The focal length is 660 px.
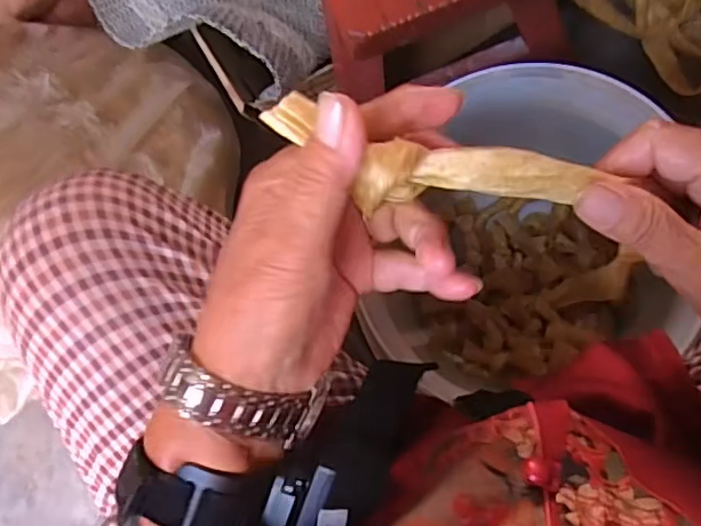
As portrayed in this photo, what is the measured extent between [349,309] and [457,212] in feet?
1.44

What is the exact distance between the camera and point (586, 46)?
69.7cm

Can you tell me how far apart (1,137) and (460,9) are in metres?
0.37

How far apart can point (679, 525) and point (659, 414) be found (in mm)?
98

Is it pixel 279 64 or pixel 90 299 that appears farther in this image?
pixel 279 64

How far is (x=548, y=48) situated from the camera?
50.7 centimetres

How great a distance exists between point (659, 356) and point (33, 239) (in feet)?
1.17

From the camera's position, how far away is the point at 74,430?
358mm

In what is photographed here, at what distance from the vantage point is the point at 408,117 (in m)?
0.25

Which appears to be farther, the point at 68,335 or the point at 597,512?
the point at 68,335

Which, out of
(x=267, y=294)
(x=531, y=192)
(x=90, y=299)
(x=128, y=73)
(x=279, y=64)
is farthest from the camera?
(x=128, y=73)

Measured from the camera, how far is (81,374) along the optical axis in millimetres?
348

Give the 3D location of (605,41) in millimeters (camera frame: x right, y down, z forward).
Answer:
(271, -235, 684)

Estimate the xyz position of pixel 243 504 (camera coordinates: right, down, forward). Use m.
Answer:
(-0.042, 0.094, 0.258)

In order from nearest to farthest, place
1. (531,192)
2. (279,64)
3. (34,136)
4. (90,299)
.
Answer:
(531,192) → (90,299) → (279,64) → (34,136)

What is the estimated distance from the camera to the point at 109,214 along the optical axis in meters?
0.35

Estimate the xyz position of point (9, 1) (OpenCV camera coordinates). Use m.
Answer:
(-0.358, -0.275, 0.713)

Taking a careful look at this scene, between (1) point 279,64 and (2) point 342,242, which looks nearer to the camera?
(2) point 342,242

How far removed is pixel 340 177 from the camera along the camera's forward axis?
0.734 ft

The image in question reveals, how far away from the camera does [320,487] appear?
0.27 metres

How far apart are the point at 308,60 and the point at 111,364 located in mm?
267

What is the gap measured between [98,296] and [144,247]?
0.110 ft

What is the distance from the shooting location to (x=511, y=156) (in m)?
0.25
